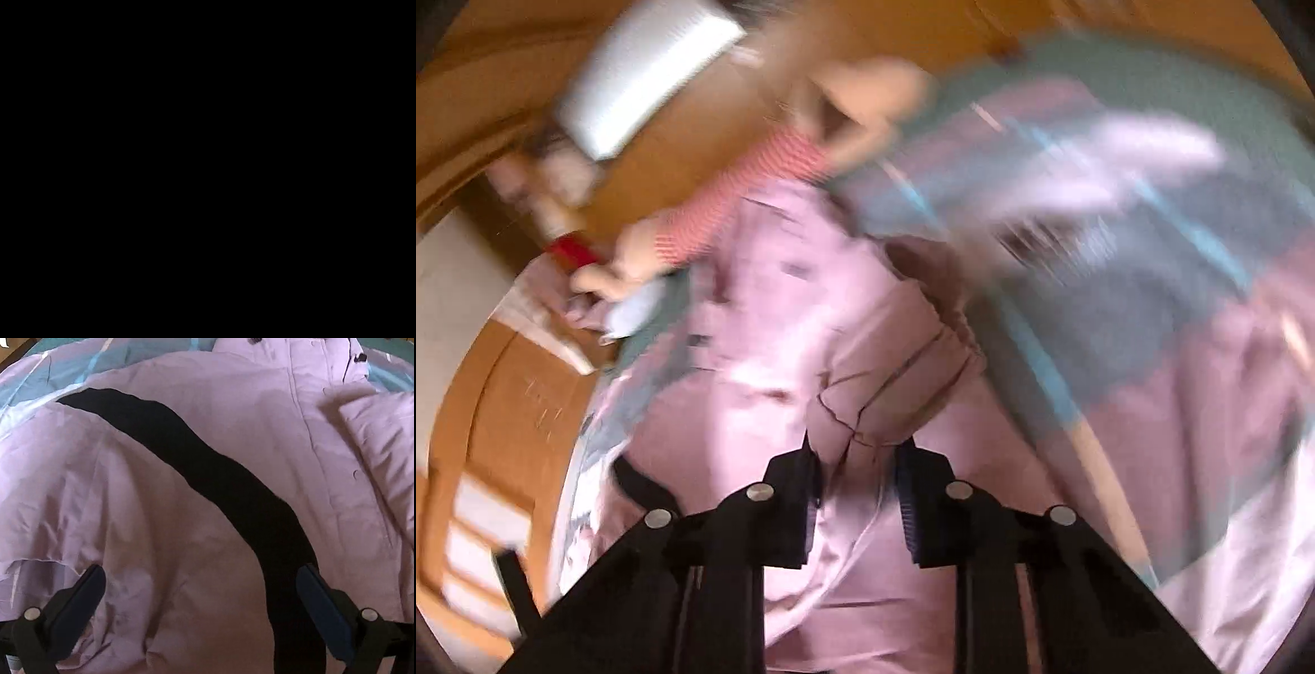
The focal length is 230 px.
Looking at this photo, what's the depth of the lilac coat seen at <200, 493> (millimeters)? A rough figure will do. Reply in plain English. 191 mm from the camera.
Is it the case that point <212, 607> is closer to the camera than point <170, 663>? True or false? false
depth from camera for point <257, 533>
Report lengths in millimeters. A rough figure will do. Reply in plain English. I'd estimate 173 mm.
How far away does point <310, 429> sit from the point where this was shot (millimeters)? A rough figure will do. Reply in plain English. Looks like 232 mm.
Which one's nearer, point <396, 470> or point <36, 522>? Reply in plain English. Looks like point <36, 522>.
